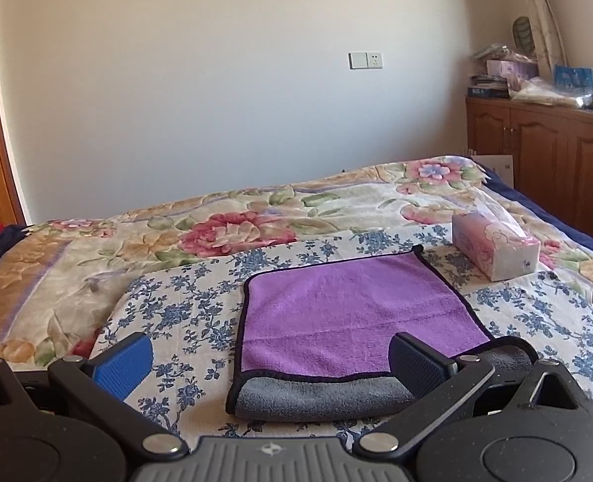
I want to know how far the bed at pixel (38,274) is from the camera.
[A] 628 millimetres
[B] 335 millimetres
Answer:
A
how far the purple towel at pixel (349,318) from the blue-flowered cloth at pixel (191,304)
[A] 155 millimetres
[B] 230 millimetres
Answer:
B
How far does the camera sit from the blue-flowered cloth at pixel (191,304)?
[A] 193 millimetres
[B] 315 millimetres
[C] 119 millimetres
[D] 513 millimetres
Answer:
D
